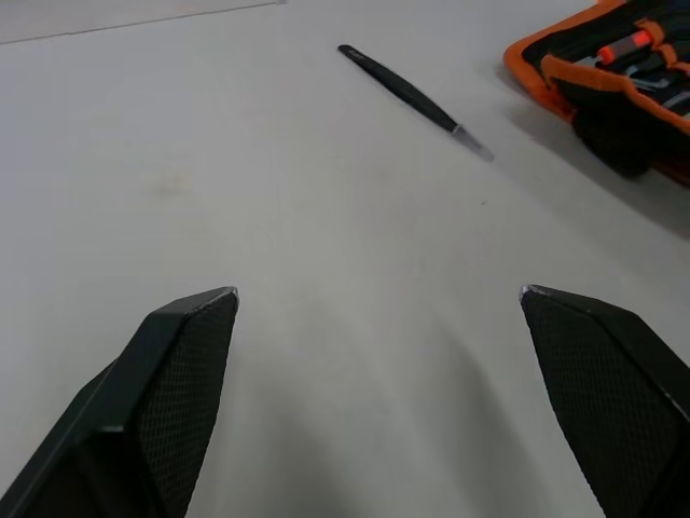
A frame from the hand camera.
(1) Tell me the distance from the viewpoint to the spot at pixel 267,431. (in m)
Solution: 0.109 m.
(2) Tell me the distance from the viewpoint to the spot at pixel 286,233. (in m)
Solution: 0.151 m.
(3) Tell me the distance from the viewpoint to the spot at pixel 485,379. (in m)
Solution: 0.124 m.
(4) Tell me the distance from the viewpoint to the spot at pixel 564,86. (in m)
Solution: 0.201 m.
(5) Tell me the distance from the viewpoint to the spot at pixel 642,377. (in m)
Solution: 0.061 m.
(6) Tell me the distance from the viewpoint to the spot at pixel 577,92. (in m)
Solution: 0.197 m.
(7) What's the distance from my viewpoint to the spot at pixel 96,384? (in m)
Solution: 0.061 m.
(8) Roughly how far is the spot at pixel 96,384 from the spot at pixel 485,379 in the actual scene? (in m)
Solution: 0.101 m.
